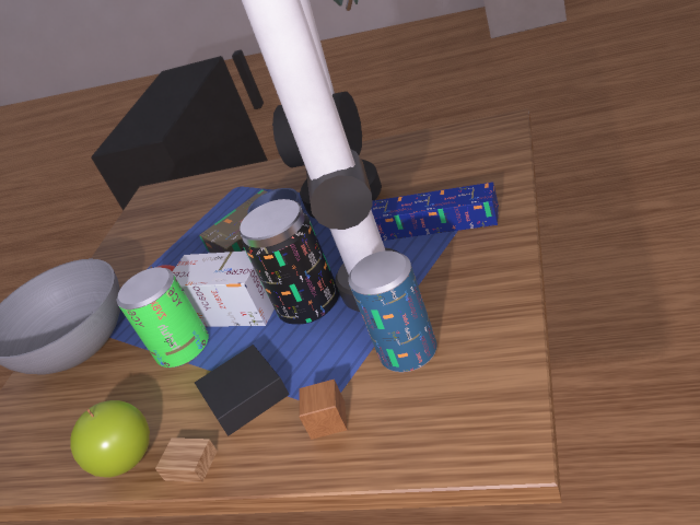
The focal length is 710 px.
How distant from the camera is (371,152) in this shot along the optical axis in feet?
3.85

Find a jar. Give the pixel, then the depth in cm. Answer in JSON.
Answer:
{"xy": [289, 261], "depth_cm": 81.7}

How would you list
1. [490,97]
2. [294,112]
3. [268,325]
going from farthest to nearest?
[490,97]
[268,325]
[294,112]

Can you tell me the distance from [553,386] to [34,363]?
114.4 cm

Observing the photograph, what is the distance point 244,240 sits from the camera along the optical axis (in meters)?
0.82

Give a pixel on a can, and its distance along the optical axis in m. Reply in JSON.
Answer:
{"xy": [163, 317], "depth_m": 0.843}

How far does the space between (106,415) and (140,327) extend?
0.431 feet

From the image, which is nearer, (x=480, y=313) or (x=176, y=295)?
(x=480, y=313)

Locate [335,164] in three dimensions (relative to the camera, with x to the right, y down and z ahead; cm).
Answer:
(-1.6, -10.4, 75.5)

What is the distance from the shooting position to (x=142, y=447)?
0.76m

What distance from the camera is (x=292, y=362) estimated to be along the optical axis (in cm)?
83.2

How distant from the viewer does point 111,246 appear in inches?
47.20

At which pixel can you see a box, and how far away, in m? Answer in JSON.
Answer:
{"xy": [436, 211], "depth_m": 0.919}

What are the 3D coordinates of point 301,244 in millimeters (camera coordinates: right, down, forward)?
(-56, -21, 816)

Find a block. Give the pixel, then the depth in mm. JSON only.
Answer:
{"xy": [322, 409], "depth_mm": 707}

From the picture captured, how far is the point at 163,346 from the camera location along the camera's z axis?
2.835ft

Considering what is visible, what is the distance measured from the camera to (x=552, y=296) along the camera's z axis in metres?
1.85

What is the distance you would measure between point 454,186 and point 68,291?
1.913ft

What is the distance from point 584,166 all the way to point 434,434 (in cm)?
176.4

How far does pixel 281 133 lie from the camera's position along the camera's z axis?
987 mm

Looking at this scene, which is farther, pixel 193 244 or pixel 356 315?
pixel 193 244
